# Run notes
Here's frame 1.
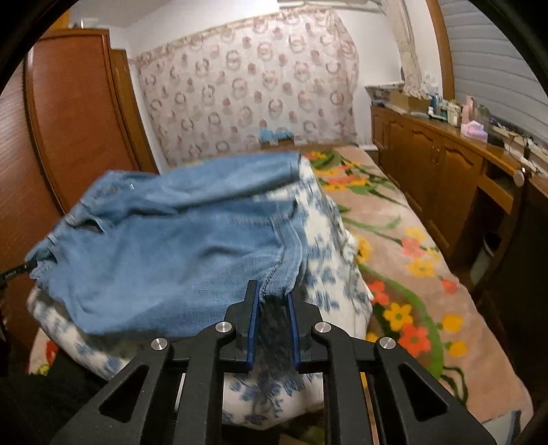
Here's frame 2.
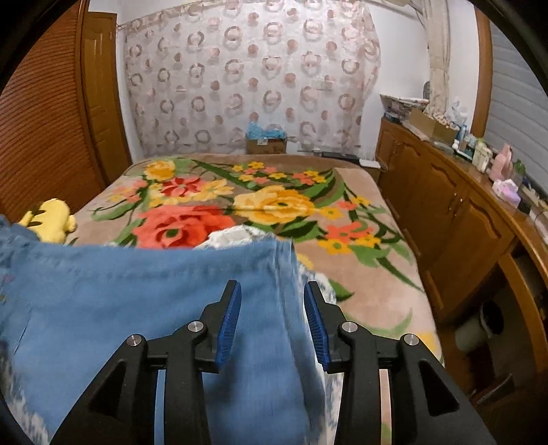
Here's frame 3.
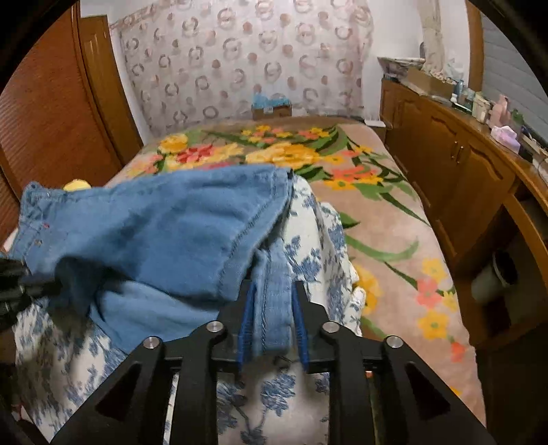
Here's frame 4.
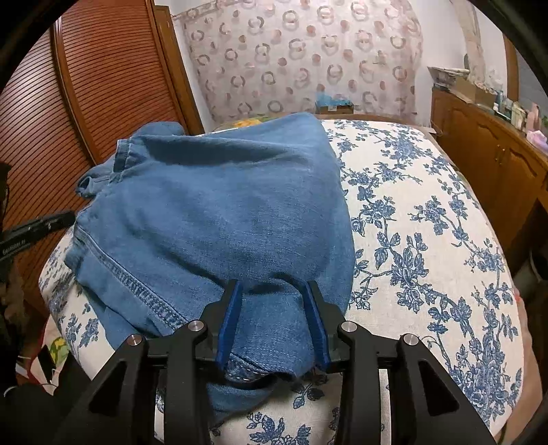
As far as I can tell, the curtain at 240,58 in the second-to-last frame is 132 cm from the camera.
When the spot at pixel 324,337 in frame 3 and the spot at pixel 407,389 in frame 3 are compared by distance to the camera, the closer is the spot at pixel 407,389 in frame 3.
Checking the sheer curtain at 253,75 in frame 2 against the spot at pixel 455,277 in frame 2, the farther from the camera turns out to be the sheer curtain at 253,75 in frame 2.
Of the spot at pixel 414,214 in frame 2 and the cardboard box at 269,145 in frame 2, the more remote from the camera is the cardboard box at 269,145 in frame 2.
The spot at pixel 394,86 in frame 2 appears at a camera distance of 131 cm.
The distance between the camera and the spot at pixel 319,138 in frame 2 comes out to 169 cm.
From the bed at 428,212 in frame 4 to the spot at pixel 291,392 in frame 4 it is 16 cm.
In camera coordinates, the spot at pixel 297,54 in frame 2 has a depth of 124 cm.
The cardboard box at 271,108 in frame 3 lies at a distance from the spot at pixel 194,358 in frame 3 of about 181 cm.
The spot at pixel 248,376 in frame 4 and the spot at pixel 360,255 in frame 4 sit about 10 cm from each other.
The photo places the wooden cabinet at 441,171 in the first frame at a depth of 96 cm.
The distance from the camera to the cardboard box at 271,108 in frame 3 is 153 cm.
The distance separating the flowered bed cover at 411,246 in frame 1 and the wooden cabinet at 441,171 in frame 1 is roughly 86 cm.
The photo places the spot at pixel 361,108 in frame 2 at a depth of 148 cm.
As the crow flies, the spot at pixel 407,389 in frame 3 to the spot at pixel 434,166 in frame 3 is 141 cm.
